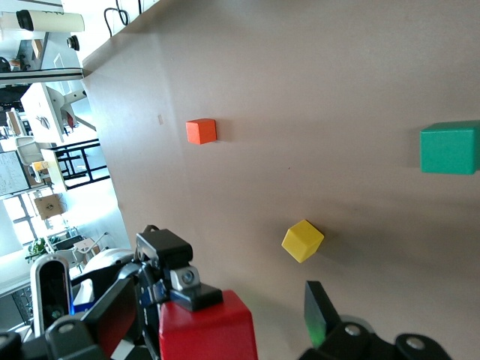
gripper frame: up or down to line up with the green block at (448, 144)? The gripper should go up.
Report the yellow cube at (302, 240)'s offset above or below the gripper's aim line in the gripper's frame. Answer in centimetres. Move 8.5 centimetres down.
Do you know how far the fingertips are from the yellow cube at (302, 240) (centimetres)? That's about 37.1 centimetres.
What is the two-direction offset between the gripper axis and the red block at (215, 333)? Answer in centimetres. It's 0.6 centimetres left and 4.0 centimetres down.
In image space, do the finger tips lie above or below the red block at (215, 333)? In the picture, the finger tips are above the red block at (215, 333).
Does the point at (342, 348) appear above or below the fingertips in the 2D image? The point at (342, 348) appears below the fingertips in the 2D image.
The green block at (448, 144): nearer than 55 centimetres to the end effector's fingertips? Yes.
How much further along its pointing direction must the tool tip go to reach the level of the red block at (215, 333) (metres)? 0.017 metres forward.
